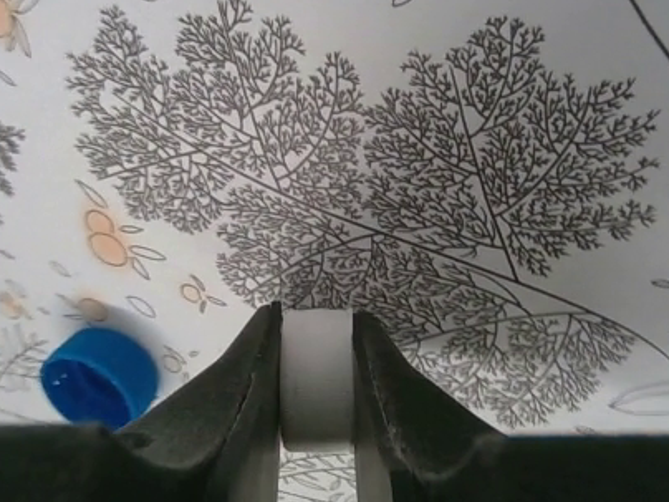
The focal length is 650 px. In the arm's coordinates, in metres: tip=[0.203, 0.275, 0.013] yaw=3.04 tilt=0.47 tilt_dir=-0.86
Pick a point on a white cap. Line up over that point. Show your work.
White cap: at (318, 366)
Where the gripper would land: (324, 313)
Gap right in the picture ≈ 0.007 m
Gap up in the picture ≈ 0.005 m, after correcting for the viewing angle (in raw pixels, the point is below the landing spot)
Picture right, in the arm's axes = (cos(yaw), sin(yaw)) = (cos(3.04), sin(3.04)) = (-0.995, 0.101)
Picture up, in the arm's axes = (-sin(yaw), cos(yaw)) = (-0.101, -0.995)
Move = gap right × picture right + gap up × picture up = 0.007 × (-0.995, 0.101) + 0.005 × (-0.101, -0.995) = (-0.007, -0.004) m
Target = tip + move = (0.203, 0.275) + (-0.007, -0.004) = (0.196, 0.271) m
Distance to move = √((-0.007)² + (-0.004)²) = 0.008 m
Already lined up (within 0.02 m)? 0.008 < 0.02, so yes
